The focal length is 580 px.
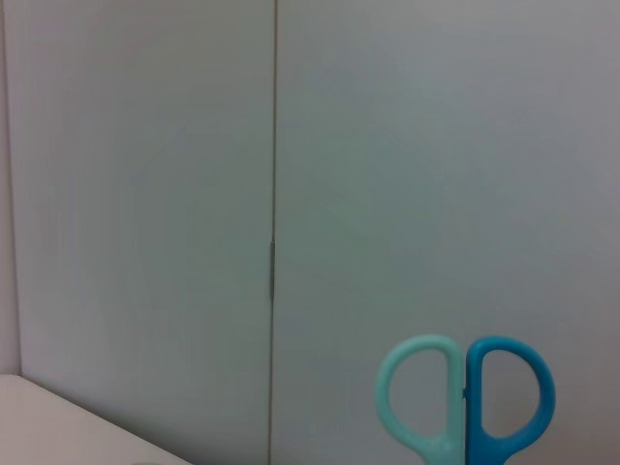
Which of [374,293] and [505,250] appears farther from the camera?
[374,293]

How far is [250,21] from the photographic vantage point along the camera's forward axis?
461mm

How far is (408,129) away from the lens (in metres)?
0.391

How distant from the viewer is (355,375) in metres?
0.431

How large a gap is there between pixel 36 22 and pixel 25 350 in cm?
38.2

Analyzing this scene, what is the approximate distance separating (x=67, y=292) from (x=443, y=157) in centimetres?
46.3

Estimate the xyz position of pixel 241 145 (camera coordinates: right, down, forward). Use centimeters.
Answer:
(-6.1, -7.2, 47.9)

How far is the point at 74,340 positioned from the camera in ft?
2.145

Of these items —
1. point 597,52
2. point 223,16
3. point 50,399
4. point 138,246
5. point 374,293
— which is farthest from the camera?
point 50,399

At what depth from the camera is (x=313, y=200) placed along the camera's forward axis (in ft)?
1.453

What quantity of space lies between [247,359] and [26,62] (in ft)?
1.392

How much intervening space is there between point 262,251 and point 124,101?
21.1 centimetres

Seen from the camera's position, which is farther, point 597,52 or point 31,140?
point 31,140

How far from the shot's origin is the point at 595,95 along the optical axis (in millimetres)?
322

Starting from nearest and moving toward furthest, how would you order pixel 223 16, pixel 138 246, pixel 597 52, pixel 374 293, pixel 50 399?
pixel 597 52 → pixel 374 293 → pixel 223 16 → pixel 138 246 → pixel 50 399

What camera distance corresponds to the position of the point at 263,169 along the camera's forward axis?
46.8cm

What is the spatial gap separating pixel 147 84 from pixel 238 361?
26.3 centimetres

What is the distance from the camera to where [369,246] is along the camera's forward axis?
0.416 meters

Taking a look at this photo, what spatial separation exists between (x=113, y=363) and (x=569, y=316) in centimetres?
45.9

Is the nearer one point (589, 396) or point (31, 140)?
point (589, 396)

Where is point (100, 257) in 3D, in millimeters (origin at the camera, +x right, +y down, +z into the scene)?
(-223, 24, 608)

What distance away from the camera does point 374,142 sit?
0.407 metres

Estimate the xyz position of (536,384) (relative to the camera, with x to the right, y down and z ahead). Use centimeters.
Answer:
(12.9, 8.8, 34.7)
